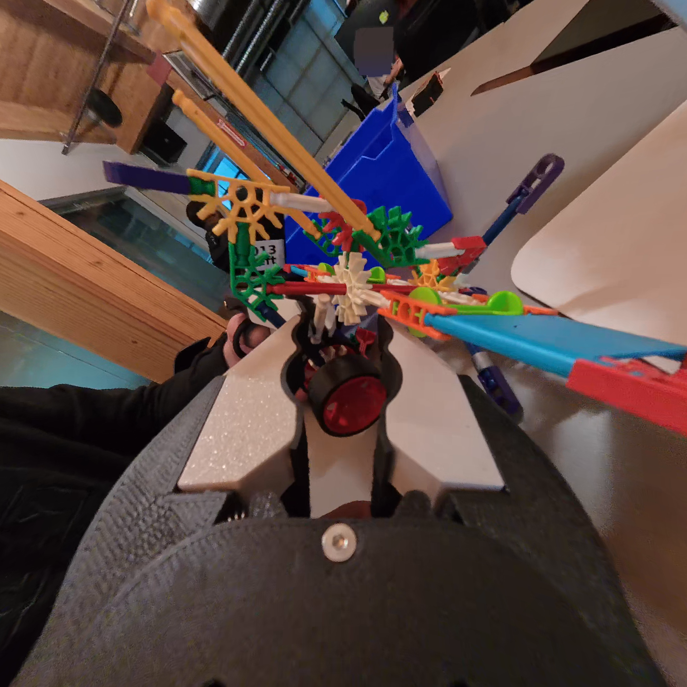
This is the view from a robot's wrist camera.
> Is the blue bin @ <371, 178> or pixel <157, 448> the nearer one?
Pixel <157, 448>.
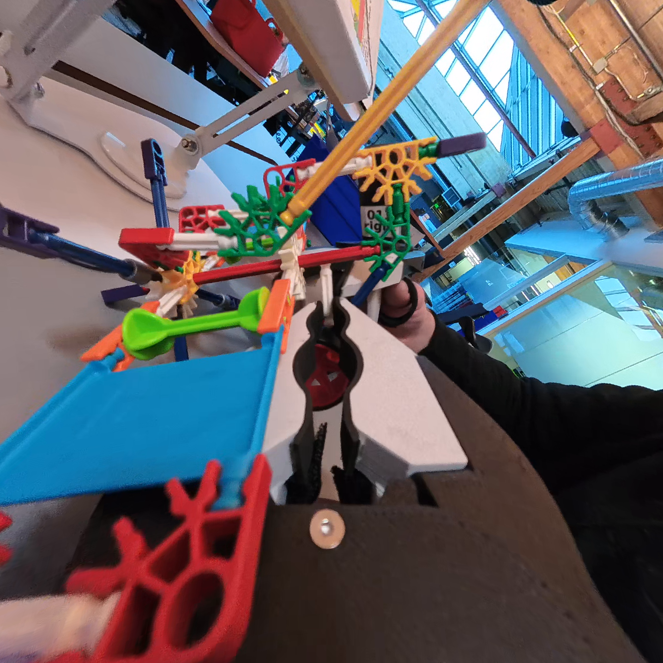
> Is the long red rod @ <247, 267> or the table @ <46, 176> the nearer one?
The long red rod.
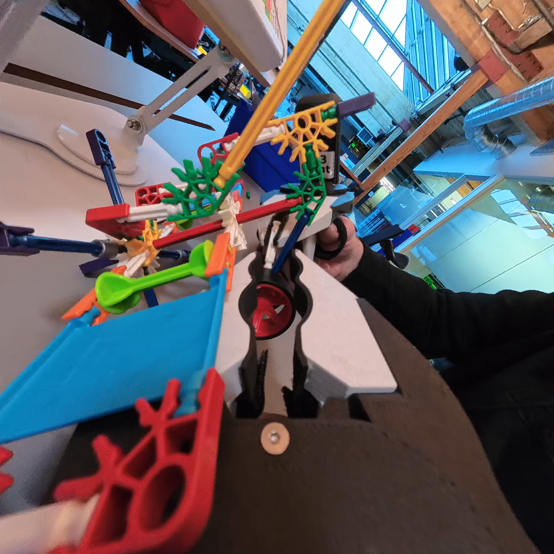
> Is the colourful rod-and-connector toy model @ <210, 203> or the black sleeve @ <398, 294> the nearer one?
The colourful rod-and-connector toy model.
